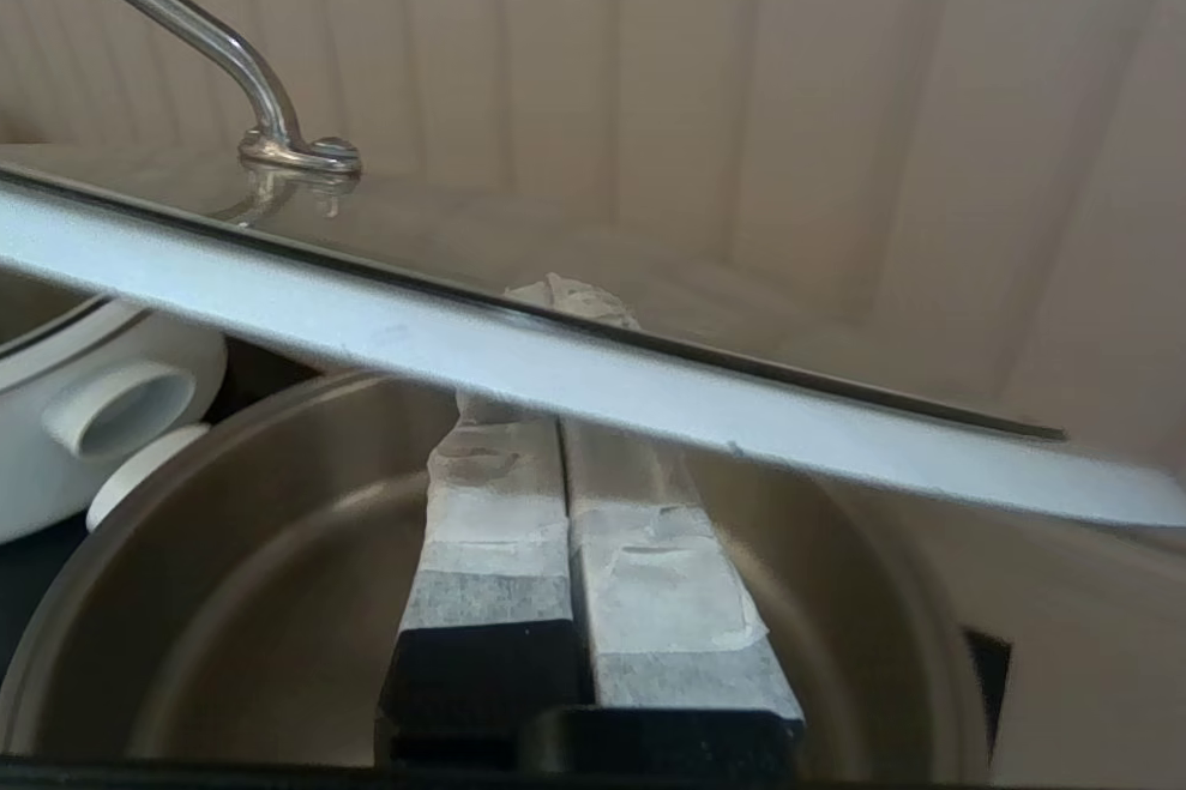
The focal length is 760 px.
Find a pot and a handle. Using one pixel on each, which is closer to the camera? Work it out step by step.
Pot: pixel (275, 522), depth ≈ 35.1 cm
Handle: pixel (115, 410), depth ≈ 45.8 cm
Comparison: 35.1 < 45.8
Answer: pot
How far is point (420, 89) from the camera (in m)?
0.52
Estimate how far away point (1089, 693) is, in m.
0.34
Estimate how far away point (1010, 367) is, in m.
0.39
